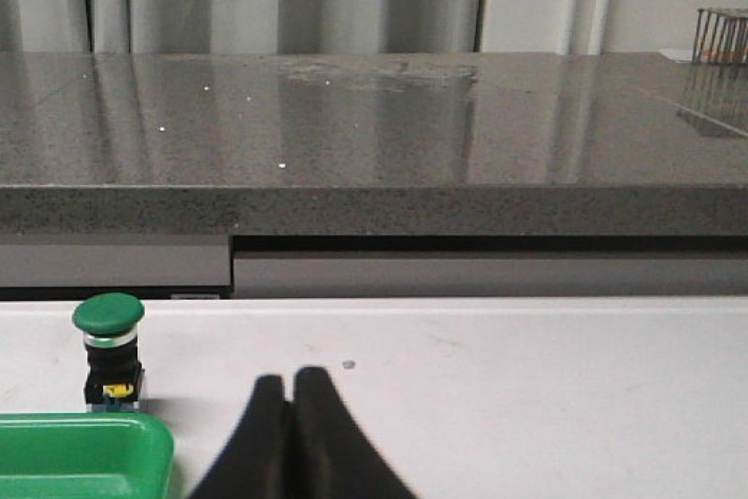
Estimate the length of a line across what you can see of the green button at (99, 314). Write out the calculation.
Real span ≈ 3.8 cm
Edges: (73, 318), (144, 309)
Span in the image = sqrt((144 - 73)^2 + (318 - 309)^2) = 72 px
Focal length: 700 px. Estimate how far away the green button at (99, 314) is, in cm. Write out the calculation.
Distance = focal length * real span / span in the image = 700 * 3.8 / 72 = 36.9 cm
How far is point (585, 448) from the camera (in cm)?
40.9
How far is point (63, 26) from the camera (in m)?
1.061
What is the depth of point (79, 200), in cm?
52.5
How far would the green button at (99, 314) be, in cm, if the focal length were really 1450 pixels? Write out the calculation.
Distance = focal length * real span / span in the image = 1450 * 3.8 / 72 = 76.5 cm
